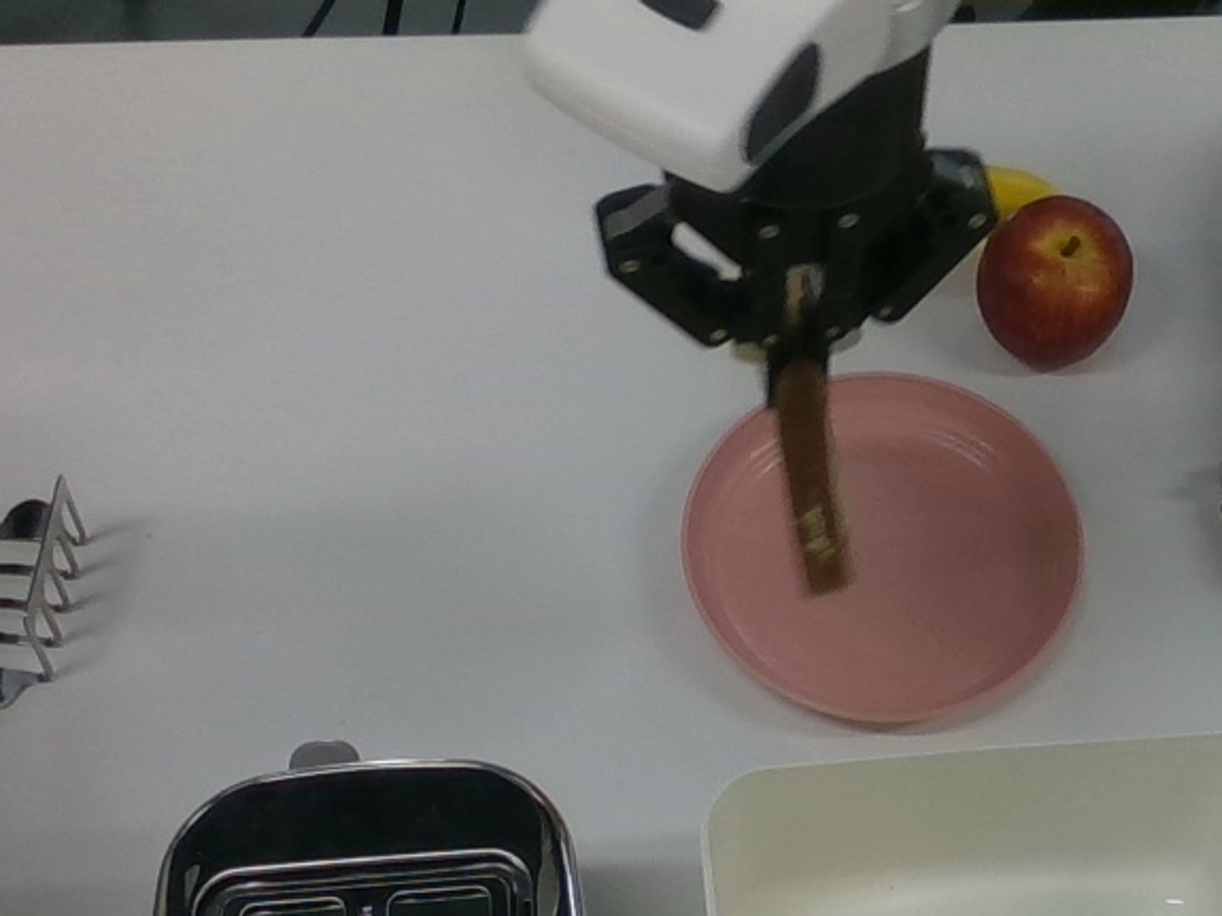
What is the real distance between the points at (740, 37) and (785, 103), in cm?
2.1
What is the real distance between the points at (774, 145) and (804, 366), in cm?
14.1
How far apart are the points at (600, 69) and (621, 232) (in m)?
0.124
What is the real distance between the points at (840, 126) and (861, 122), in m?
0.006
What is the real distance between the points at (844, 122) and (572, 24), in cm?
8.8
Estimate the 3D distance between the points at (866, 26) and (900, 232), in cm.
14.8
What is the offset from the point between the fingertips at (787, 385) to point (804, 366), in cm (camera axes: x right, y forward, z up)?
0.6, -1.5, 0.4
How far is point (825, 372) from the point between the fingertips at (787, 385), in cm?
2.0
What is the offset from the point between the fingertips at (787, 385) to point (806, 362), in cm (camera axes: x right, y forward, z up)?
0.7, -2.4, 0.4
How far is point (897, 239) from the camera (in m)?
0.629
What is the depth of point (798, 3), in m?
0.466
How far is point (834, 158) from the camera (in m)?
0.537
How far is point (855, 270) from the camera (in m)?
0.610
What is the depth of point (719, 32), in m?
0.466
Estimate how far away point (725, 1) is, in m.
0.468
